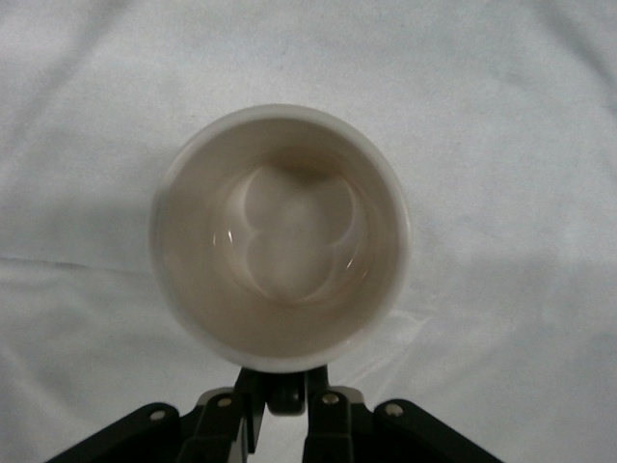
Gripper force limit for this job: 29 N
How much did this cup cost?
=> I can't tell the cup's price from a photo.
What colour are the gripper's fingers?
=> Mostly black
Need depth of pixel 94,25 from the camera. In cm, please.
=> ~22.3 centimetres
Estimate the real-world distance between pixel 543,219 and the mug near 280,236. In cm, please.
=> ~16.1 centimetres
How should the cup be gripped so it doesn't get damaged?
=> Gently but firmly, without squeezing hard
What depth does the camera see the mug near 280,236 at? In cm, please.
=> ~20.9 centimetres
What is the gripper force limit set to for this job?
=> 29 N
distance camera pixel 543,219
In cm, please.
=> ~22.6 centimetres
